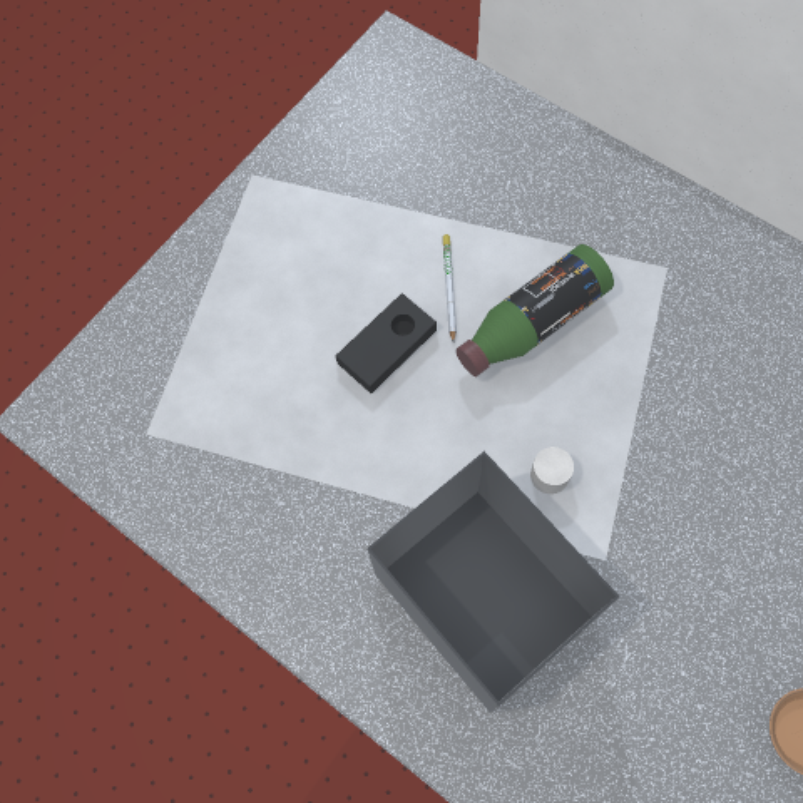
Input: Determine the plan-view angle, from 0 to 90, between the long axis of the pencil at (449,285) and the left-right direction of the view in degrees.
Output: 88
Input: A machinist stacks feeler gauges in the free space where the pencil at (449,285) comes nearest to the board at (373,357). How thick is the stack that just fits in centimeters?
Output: 1.0
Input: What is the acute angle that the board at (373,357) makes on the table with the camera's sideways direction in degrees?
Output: 46
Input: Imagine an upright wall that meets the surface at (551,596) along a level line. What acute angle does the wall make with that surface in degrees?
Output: 90
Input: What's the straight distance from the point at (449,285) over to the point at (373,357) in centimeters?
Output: 10.2
